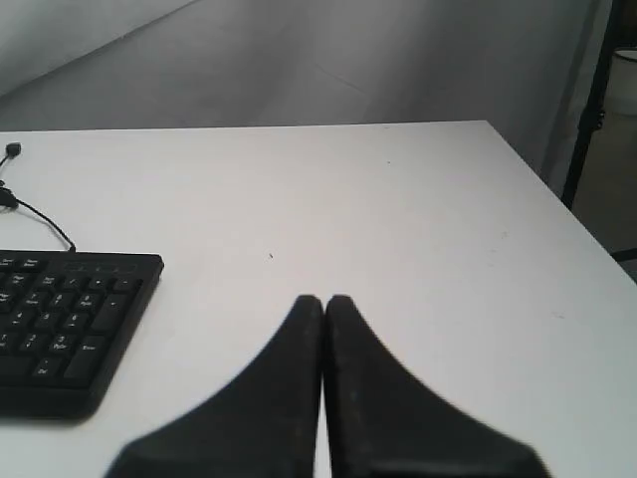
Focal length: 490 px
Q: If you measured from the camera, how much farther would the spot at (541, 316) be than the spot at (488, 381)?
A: roughly 0.052 metres
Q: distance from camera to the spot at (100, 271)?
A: roughly 0.374 metres
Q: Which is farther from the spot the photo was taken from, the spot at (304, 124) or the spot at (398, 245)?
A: the spot at (304, 124)
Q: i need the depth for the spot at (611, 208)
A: roughly 1.046 metres
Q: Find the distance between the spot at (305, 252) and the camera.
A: roughly 0.437 metres
